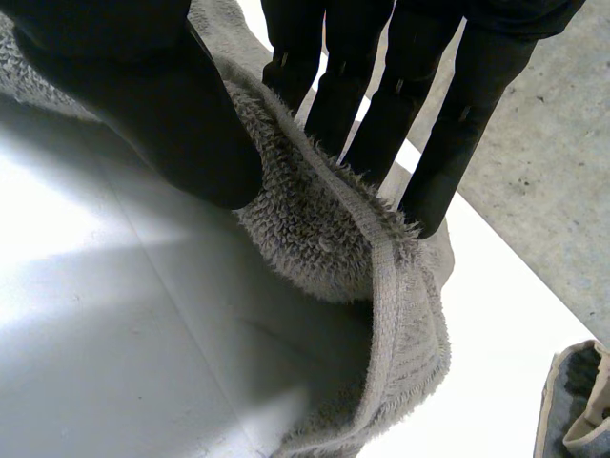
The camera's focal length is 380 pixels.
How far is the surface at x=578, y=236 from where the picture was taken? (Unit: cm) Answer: 50.0
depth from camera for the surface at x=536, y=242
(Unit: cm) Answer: 53.1
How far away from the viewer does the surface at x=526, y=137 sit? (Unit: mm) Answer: 522
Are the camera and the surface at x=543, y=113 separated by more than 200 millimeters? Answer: Yep.
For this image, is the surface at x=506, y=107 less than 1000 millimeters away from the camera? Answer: Yep.
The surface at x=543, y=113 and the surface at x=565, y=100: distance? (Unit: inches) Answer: 1.1
